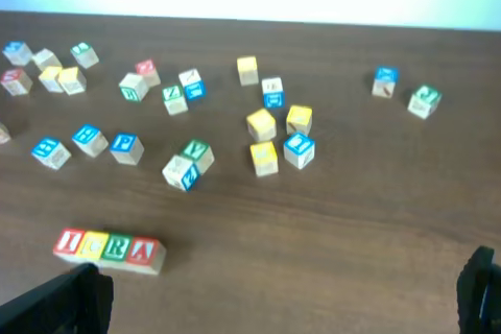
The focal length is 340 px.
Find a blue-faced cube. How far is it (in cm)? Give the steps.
Pixel: (51, 152)
Edges: (40, 142), (62, 164)
Span in pixels = sqrt((62 - 40)^2 + (164 - 142)^2) = 31 px
Physical span ≈ 4.2 cm
Distance = focal length * physical span / span in pixels = 340 * 4.2 / 31 = 46.1 cm
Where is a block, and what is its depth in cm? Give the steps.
Pixel: (90, 140)
Edges: (80, 129), (101, 151)
Span in pixels = sqrt((101 - 80)^2 + (151 - 129)^2) = 30 px
Physical span ≈ 4.2 cm
Distance = focal length * physical span / span in pixels = 340 * 4.2 / 30 = 47.6 cm
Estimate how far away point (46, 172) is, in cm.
48.8
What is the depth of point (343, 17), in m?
0.640
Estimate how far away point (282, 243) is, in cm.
39.9
